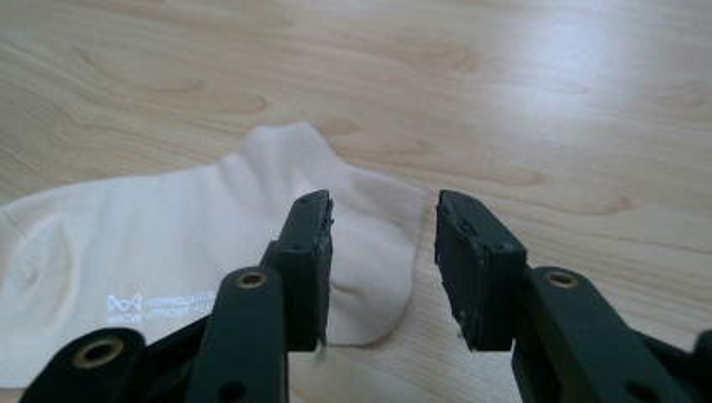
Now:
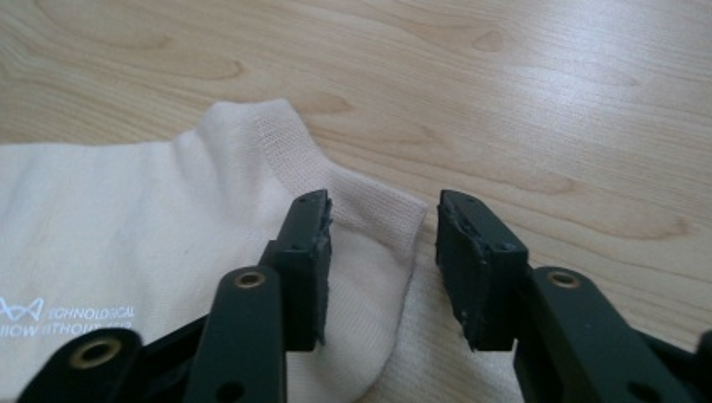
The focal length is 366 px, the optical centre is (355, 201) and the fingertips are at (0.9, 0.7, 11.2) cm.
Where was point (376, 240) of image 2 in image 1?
[389, 222]
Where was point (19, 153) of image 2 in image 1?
[99, 187]
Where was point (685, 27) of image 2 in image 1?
[626, 40]
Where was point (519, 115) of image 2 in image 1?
[494, 124]
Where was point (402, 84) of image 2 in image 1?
[398, 106]
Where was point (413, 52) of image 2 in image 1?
[405, 78]
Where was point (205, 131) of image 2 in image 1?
[246, 151]
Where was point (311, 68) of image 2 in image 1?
[322, 97]
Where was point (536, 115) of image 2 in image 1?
[508, 123]
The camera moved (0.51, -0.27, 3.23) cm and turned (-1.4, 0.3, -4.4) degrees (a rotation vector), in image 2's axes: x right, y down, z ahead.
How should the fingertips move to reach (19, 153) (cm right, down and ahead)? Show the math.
Same point in image 1: (99, 187)
Lens distortion: small
Without the rotation = (99, 187) rotated by (1.4, -0.3, 4.4) degrees = (98, 158)
Disparity in x = 98 - 19 = 79 px
Pixels from centre = 98 - 355 = -257 px
Depth = (focal length · move right - pixels from centre · move ahead) / disparity = (366 · 0.51 - (-257) · 3.23) / 79 = (186.66 - (-830.11)) / 79 = 1016.77 / 79 = 12.9 cm
Right of the camera ≈ -12.0 cm
Down from the camera ≈ -1.7 cm
Offset = (right, down, depth) - fingertips = (-12.0, -1.7, 12.9) - (0.9, 0.7, 11.2) = (-12.9, -2.4, 1.7) cm
If I closed now, would that point be between the fingertips? no
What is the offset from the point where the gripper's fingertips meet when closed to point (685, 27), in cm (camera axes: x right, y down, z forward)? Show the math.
Same point in image 1: (626, 40)
Lens distortion: small
Without the rotation = (626, 40) rotated by (1.4, -0.3, 4.4) degrees = (638, 51)
Disparity in x = 638 - 685 = -47 px
Pixels from centre = 638 - 355 = 283 px
Depth = (focal length · move right - pixels from centre · move ahead) / disparity = (366 · 0.51 - 283 · 3.23) / (-47) = (186.66 - 914.09) / (-47) = -727.43 / (-47) = 15.5 cm
Right of the camera = (x - centre x) · depth / focal length = (685 - 355) · 15.5 / 366 = 14.0 cm
Down from the camera = (y - centre y) · depth / focal length = (27 - 201) · 15.5 / 366 = -7.4 cm
Offset = (right, down, depth) - fingertips = (14.0, -7.4, 15.5) - (0.9, 0.7, 11.2) = (13.1, -8.1, 4.3) cm
If I closed now, would that point be between the fingertips? no
